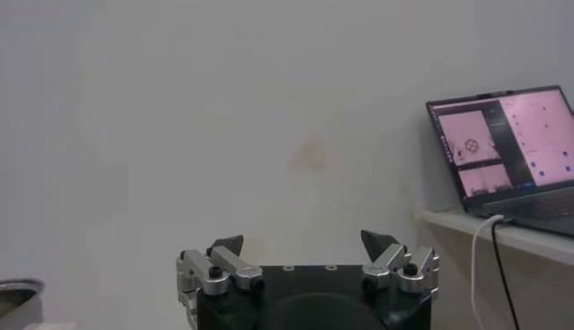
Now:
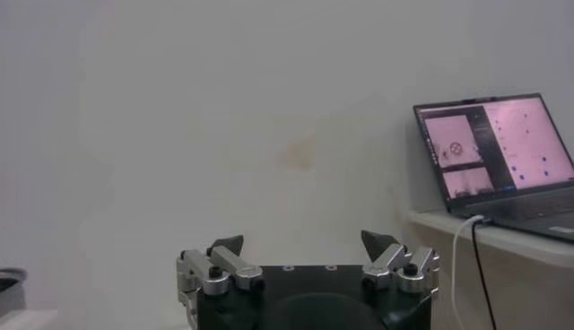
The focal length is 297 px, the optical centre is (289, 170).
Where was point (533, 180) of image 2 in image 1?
[553, 176]
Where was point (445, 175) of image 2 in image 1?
[461, 173]
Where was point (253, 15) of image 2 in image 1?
[260, 16]
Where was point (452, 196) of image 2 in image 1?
[469, 195]
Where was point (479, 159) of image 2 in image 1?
[496, 155]
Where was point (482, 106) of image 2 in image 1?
[498, 100]
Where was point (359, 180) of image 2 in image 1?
[372, 180]
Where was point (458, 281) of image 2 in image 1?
[476, 281]
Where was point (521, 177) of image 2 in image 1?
[541, 173]
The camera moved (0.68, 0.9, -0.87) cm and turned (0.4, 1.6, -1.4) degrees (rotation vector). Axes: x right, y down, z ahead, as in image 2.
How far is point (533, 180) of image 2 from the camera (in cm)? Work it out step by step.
In image 1: (553, 176)
Lens distortion: small
Without the rotation = (553, 176) rotated by (-0.4, -1.6, 1.4) degrees = (538, 184)
Parallax in x = 538 − 533 = 5 px, too small to triangulate
Depth ≈ 66.2 cm
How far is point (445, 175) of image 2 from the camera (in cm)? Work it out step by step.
In image 1: (461, 173)
Lens distortion: small
Without the rotation = (461, 173) rotated by (-0.4, -1.6, 1.4) degrees = (450, 179)
Parallax in x = 450 − 445 = 5 px, too small to triangulate
Depth ≈ 64.1 cm
